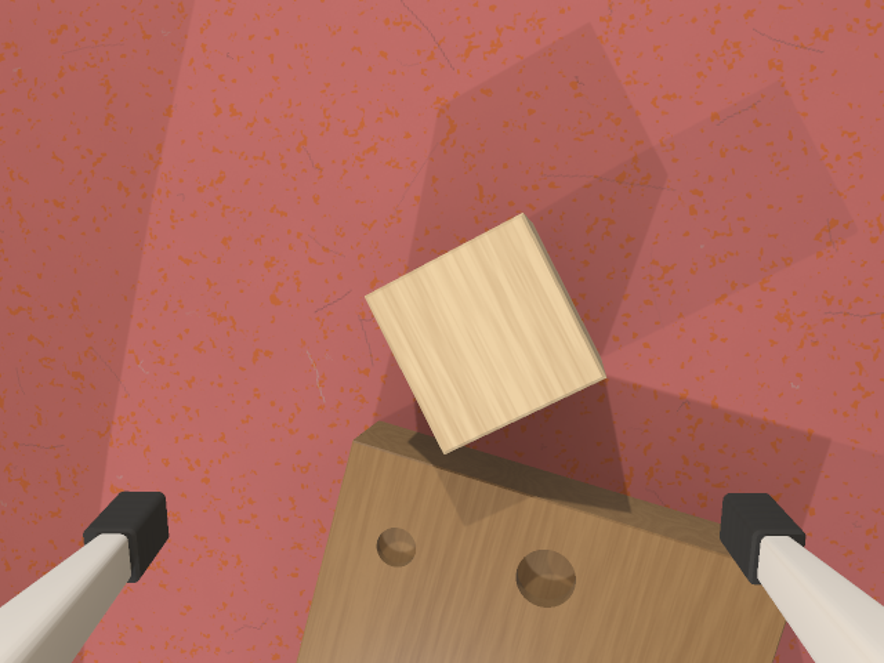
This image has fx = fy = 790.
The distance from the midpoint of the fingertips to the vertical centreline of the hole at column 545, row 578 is 0.05 m.
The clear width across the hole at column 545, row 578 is 0.02 m.
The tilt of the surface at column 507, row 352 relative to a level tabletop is 0 degrees.
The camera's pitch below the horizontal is 79 degrees.
